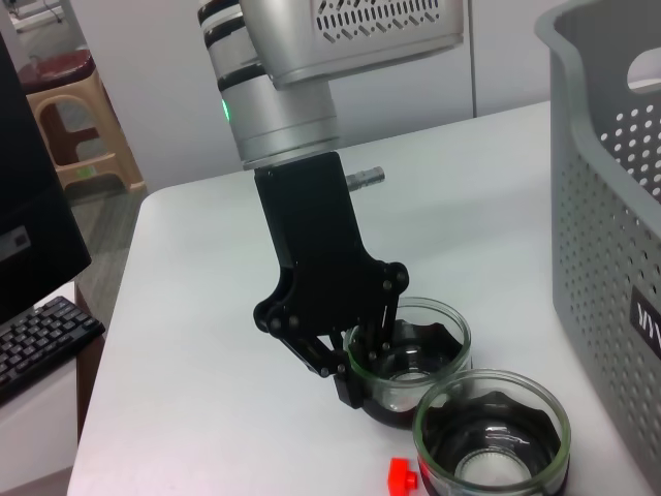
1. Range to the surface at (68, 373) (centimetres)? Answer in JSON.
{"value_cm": 77.2}
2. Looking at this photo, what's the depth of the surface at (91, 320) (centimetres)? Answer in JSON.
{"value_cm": 81.2}
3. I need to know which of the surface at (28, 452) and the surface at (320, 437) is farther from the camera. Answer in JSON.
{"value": "surface at (28, 452)"}
